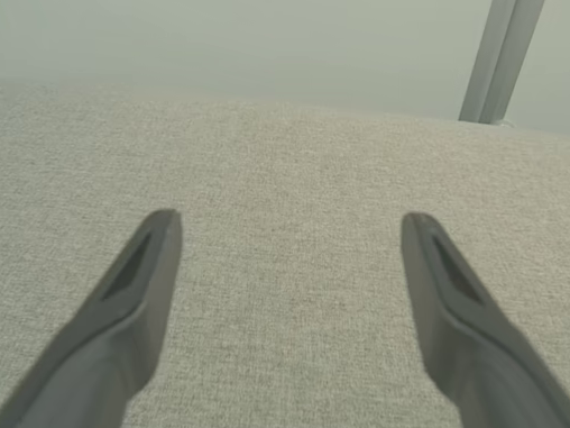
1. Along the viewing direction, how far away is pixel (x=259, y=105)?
approx. 47.2 centimetres
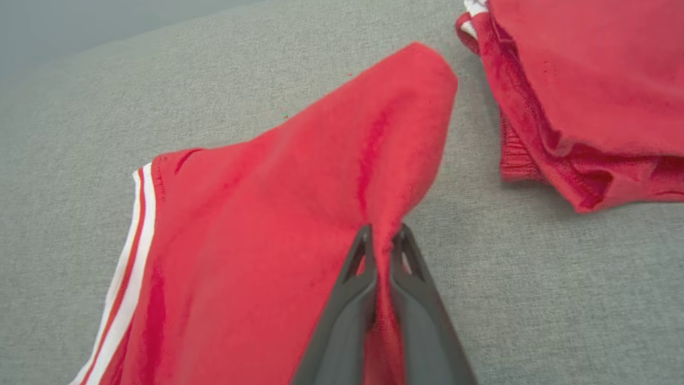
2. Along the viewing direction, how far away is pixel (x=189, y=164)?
approx. 21.8 centimetres
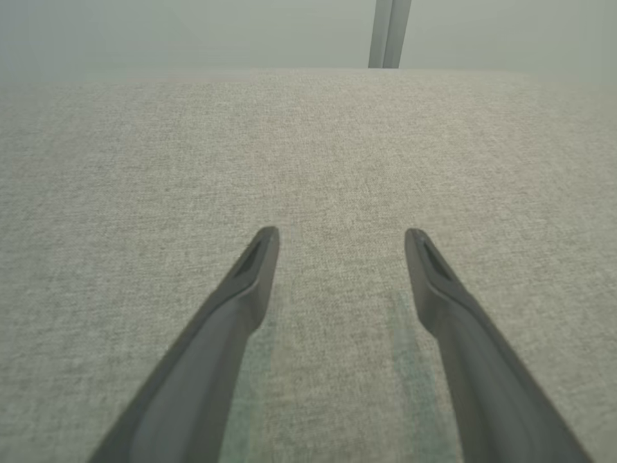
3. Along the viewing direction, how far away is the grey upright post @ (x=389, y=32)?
approx. 57.9 centimetres
